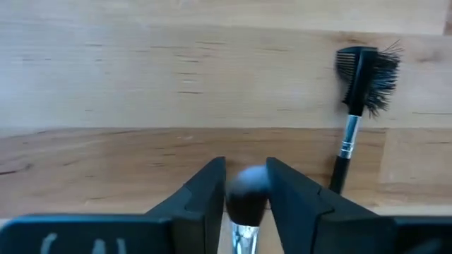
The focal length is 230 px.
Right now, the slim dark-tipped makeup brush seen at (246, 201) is 16 mm from the gripper tips.
